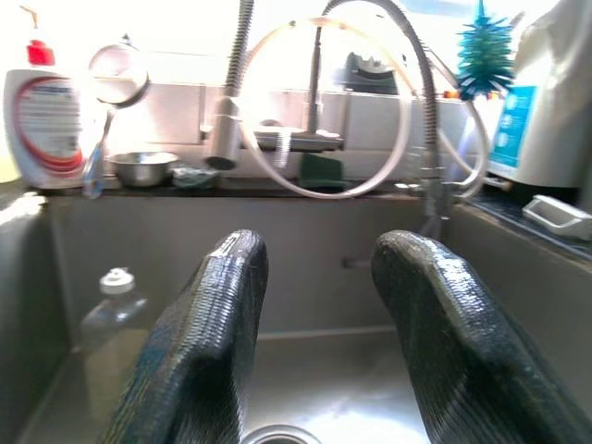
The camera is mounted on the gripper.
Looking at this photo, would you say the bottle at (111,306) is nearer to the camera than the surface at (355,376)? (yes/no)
Yes
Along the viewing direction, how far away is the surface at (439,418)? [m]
Around 0.068 metres.
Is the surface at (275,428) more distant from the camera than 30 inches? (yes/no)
No
